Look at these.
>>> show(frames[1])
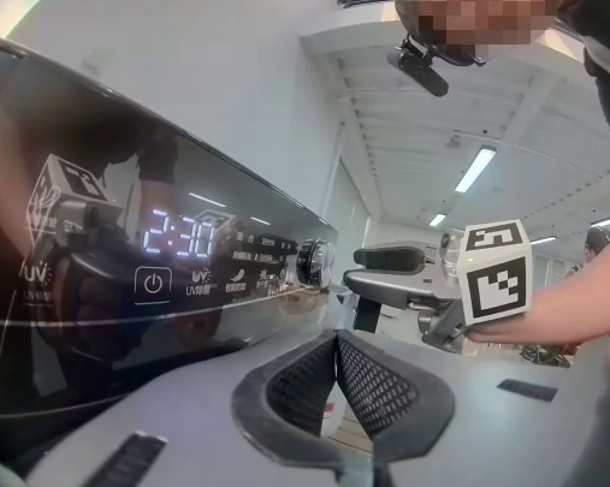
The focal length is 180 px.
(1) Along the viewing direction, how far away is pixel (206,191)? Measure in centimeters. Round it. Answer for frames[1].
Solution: 10
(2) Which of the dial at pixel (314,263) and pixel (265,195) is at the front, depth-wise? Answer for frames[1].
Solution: pixel (265,195)
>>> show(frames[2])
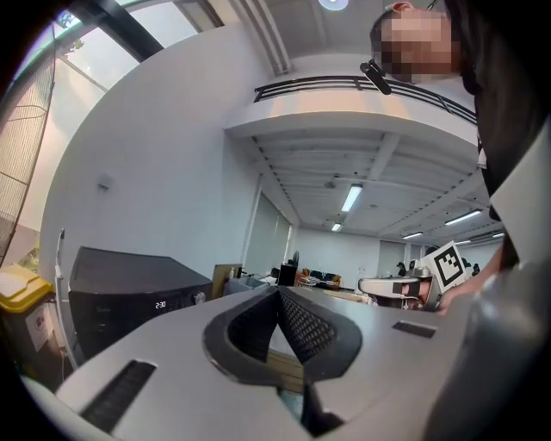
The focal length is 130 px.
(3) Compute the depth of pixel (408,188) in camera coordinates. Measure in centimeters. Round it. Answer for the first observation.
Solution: 348
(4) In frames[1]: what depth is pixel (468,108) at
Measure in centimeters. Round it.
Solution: 117
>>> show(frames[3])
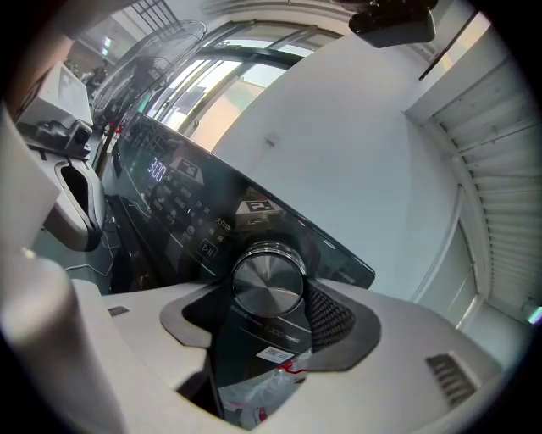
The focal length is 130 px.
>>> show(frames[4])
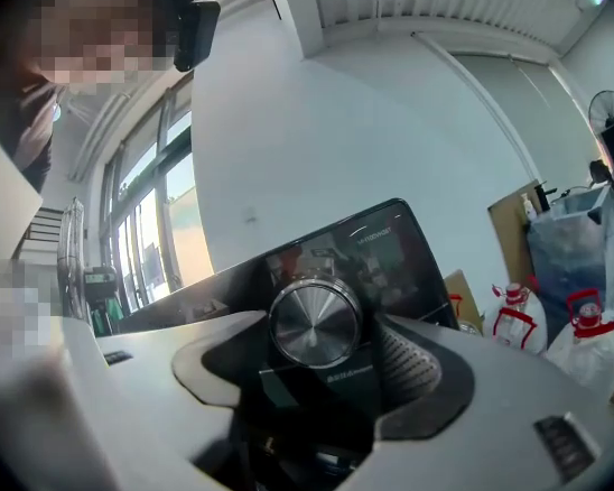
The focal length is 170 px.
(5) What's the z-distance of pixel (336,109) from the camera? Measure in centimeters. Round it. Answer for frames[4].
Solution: 88
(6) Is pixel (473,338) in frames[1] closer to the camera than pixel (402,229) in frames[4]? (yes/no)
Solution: No
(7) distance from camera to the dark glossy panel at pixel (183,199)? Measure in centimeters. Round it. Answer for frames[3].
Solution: 13
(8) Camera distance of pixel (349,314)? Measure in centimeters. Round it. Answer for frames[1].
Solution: 164
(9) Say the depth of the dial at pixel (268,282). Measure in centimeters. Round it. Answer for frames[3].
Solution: 10
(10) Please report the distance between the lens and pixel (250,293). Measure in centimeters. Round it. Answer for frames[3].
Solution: 10
